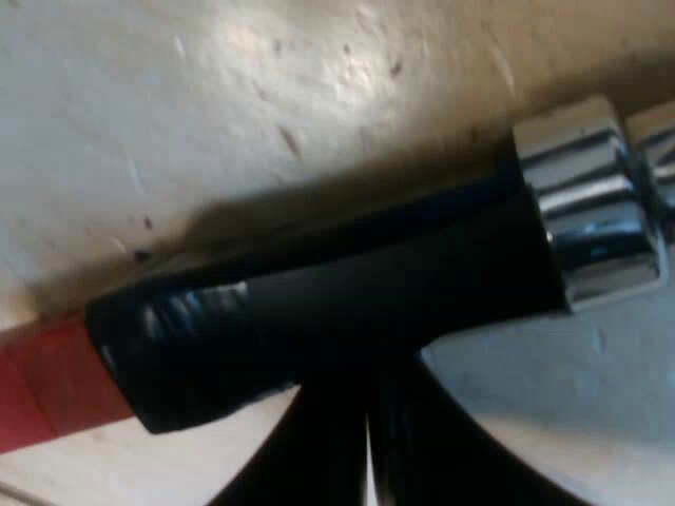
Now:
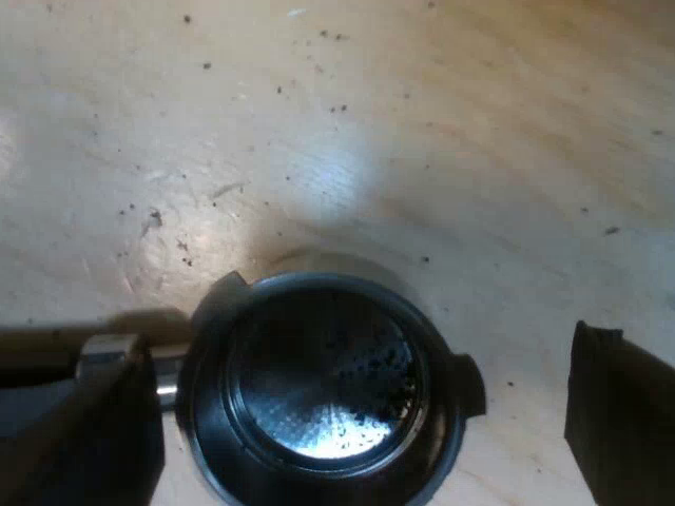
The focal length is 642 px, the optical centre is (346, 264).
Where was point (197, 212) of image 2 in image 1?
out of view
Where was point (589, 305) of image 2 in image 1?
out of view
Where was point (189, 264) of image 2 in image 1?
out of view
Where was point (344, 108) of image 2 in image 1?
out of view
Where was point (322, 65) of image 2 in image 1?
out of view
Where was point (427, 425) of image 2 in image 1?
out of view
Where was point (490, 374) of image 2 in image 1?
out of view
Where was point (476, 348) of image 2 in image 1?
out of view
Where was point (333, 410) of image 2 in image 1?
out of view
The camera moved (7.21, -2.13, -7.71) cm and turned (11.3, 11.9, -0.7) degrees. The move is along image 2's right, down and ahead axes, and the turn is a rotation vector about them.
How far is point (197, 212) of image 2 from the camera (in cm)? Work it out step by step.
Match in image 1: out of view, so can't triangulate
Estimated depth ≈ 16.5 cm
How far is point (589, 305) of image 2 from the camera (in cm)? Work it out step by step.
Match in image 1: out of view, so can't triangulate
Estimated depth ≈ 16.1 cm
